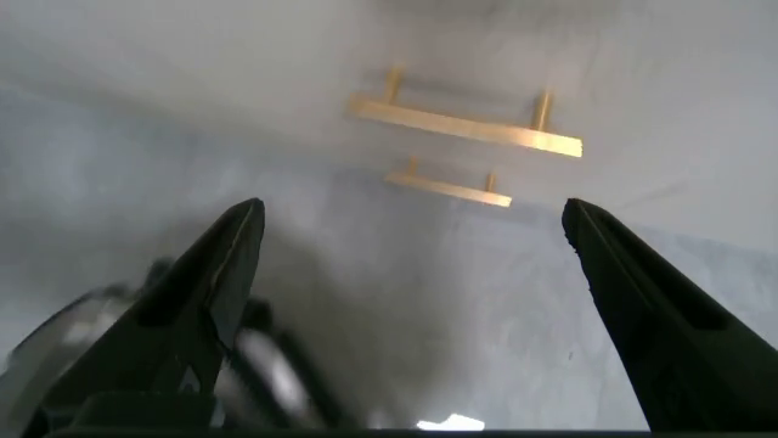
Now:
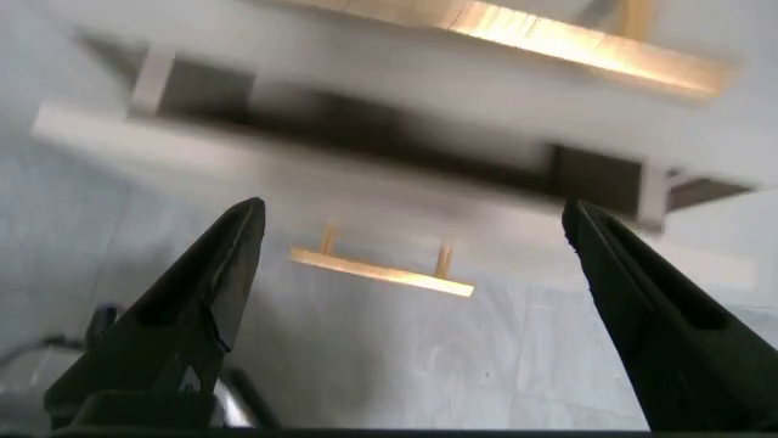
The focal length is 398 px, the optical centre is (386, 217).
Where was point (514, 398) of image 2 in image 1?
[603, 386]
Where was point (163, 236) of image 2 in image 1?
[224, 192]
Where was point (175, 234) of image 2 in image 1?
[235, 190]
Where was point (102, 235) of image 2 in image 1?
[168, 191]
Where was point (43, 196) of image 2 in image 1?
[117, 153]
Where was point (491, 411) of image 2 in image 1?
[574, 399]
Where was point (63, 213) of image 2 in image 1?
[134, 169]
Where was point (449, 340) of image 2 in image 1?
[525, 314]
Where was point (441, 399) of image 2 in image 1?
[515, 380]
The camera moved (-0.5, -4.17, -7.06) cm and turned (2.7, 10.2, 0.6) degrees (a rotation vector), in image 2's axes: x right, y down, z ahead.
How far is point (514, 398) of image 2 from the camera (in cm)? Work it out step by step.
In image 1: (603, 386)
Lens distortion: small
Without the rotation = (603, 386) rotated by (-2.7, -10.2, -0.6) degrees = (523, 393)
Parallax in x = 523 - 514 = 9 px, too small to triangulate
Depth: about 74.7 cm
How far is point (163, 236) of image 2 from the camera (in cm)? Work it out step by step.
In image 1: (224, 192)
Lens distortion: small
Without the rotation = (224, 192) rotated by (-2.7, -10.2, -0.6) degrees = (134, 212)
Parallax in x = 134 - 163 = -29 px
Pixels from centre = 134 - 386 = -252 px
Depth = (focal length * move right - pixels from centre * move ahead) / parallax = (398 * (-0.5) - (-252) * (-7.06)) / (-29) = (-199 - 1779.12) / (-29) = -1978.12 / (-29) = 68.2 cm
